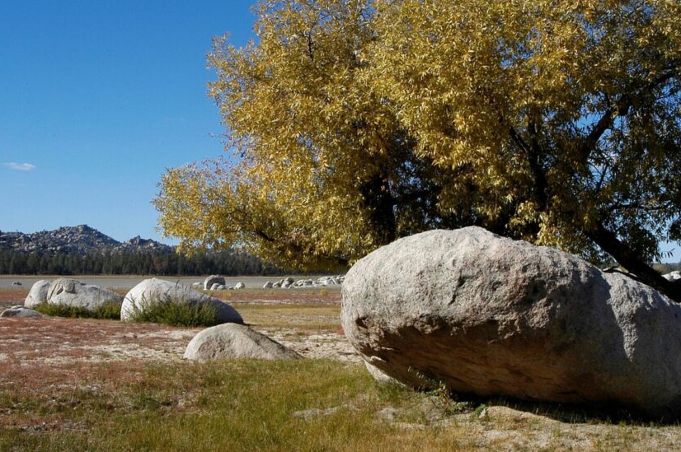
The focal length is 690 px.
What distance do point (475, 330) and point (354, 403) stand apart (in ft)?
9.79

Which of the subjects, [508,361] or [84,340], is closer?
[508,361]

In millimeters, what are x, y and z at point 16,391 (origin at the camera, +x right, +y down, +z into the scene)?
(-4938, 2528, 10681)

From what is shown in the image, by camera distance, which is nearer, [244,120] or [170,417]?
[170,417]

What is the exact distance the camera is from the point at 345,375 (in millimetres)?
12972

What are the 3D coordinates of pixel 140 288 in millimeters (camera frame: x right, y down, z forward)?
(-7534, 2359, 26233)

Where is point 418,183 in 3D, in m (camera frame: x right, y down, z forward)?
(1.87, -1.03, 16.55)

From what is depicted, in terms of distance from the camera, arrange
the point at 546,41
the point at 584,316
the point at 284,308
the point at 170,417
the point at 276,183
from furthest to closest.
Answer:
1. the point at 284,308
2. the point at 276,183
3. the point at 546,41
4. the point at 170,417
5. the point at 584,316

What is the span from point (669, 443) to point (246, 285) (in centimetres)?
7125

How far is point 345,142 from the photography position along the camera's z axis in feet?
51.0

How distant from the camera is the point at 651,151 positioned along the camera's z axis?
1358cm

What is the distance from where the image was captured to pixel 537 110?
1339 cm

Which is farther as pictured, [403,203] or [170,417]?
[403,203]

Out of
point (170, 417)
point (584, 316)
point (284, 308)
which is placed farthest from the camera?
point (284, 308)

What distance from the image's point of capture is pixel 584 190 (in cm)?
1377

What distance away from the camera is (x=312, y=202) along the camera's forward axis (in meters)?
15.9

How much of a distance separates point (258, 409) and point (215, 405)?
805 millimetres

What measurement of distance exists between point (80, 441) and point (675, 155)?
12043 mm

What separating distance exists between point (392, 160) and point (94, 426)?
9.12 metres

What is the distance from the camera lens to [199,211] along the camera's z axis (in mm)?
19325

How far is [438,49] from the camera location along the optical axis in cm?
1287

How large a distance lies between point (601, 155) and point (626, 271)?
3.35 meters

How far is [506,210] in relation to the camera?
584 inches
